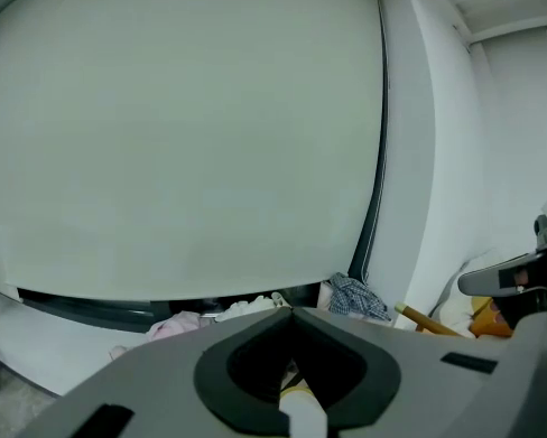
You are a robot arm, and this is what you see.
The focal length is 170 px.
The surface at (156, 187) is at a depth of 17.7in.
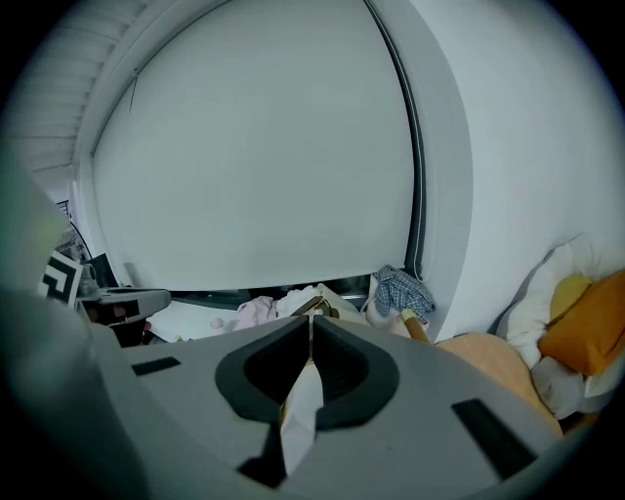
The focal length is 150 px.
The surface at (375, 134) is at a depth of 17.5in.
